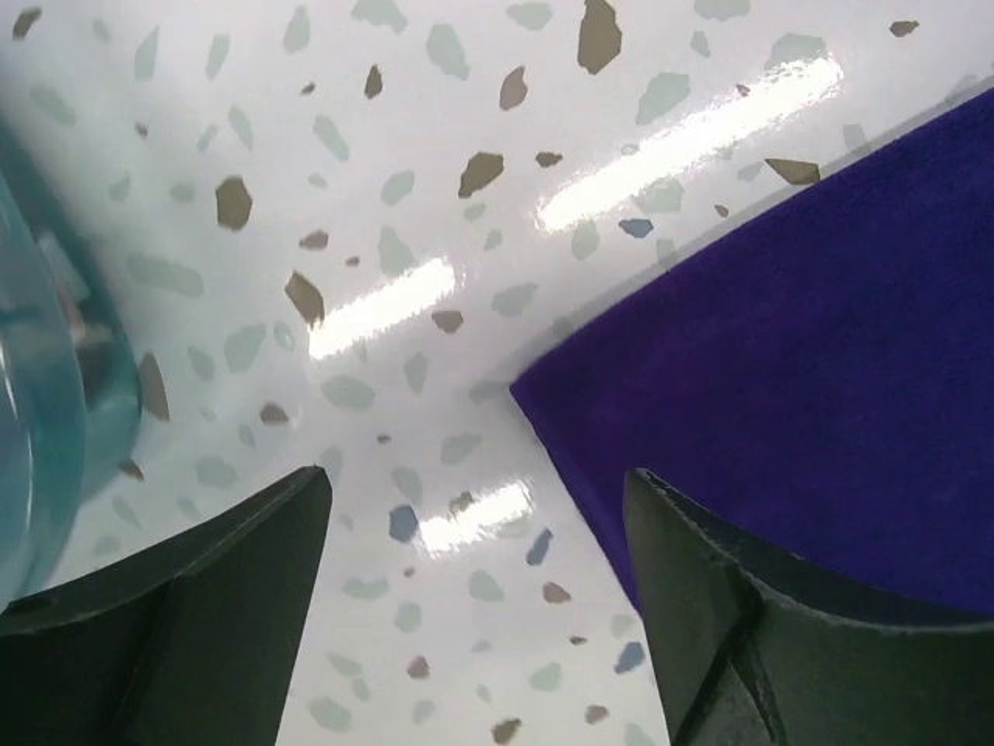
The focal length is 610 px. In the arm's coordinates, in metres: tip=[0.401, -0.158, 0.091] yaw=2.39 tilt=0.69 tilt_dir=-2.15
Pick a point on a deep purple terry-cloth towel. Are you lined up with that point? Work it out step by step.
Deep purple terry-cloth towel: pixel (799, 376)
Going straight down, the gripper lands at: (510, 410)
Offset right in the picture ≈ 0.099 m
Offset up in the picture ≈ 0.016 m
Picture right, in the arm's axes = (cos(yaw), sin(yaw)) = (cos(2.39), sin(2.39)) = (-0.731, 0.683)
Picture up, in the arm's axes = (-sin(yaw), cos(yaw)) = (-0.683, -0.731)
Move = offset right * picture right + offset up * picture up = 0.099 * (-0.731, 0.683) + 0.016 * (-0.683, -0.731) = (-0.083, 0.056) m
New position = tip + move = (0.401, -0.158) + (-0.083, 0.056) = (0.318, -0.102) m
Distance to move = sqrt((-0.083)^2 + 0.056^2) = 0.100 m
Lined up (within 0.02 m)? 0.100 >= 0.02, so no
